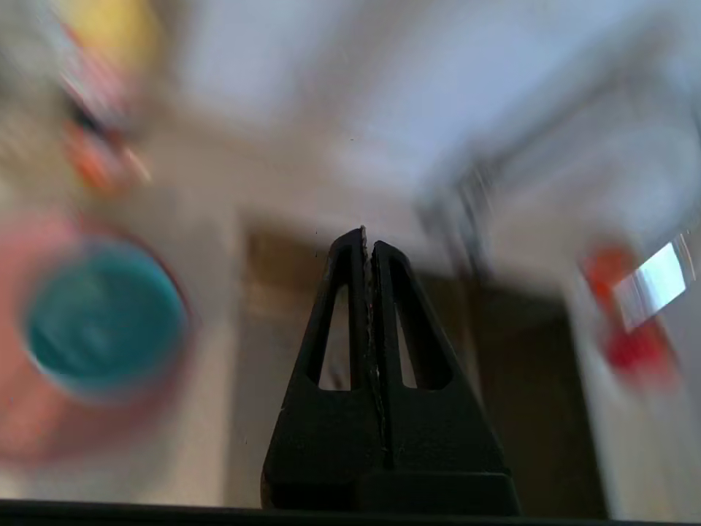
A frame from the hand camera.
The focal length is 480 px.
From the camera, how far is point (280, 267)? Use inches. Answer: 21.7 in
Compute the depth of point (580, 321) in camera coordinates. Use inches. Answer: 29.5 in
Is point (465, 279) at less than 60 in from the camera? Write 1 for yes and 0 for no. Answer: 1
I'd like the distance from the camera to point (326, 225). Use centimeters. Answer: 60.9 cm
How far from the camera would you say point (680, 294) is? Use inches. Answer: 30.7 in
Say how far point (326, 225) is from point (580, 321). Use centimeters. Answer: 43.1 cm
